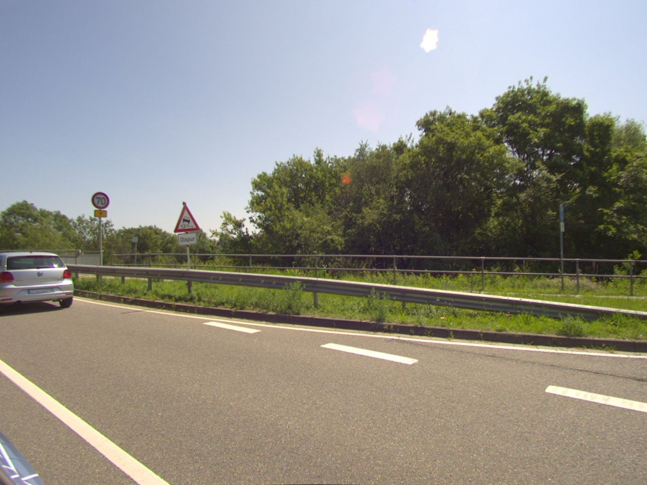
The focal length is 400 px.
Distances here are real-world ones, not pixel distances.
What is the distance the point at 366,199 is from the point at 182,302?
16.3 m

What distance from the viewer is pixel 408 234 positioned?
2246cm

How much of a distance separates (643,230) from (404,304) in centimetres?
1862

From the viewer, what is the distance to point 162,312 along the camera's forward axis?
10.0 m

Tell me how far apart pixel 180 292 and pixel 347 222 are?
643 inches

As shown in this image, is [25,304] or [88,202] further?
[88,202]

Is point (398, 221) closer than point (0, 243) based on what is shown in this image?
Yes

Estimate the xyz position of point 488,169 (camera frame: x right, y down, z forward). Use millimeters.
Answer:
(9218, -3971, 22724)

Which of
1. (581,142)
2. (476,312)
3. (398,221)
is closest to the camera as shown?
(476,312)

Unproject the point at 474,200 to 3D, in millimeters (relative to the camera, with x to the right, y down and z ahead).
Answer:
(8796, -2394, 23720)

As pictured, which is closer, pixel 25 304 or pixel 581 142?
pixel 25 304

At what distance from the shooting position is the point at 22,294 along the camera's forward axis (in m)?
8.38

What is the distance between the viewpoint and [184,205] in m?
10.7

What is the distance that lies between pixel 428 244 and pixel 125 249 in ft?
224

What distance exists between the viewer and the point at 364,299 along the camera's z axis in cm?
841

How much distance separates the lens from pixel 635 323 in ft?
21.4

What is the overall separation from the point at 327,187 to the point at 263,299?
79.2 ft

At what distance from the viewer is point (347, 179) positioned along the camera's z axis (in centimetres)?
3362

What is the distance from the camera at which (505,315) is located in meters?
7.37

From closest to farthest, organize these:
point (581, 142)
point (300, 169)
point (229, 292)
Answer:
point (229, 292)
point (581, 142)
point (300, 169)

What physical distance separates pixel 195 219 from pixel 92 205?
16.9 ft

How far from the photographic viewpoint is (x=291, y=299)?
8.50m

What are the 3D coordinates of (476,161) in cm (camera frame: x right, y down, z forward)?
(823, -429, 2191)
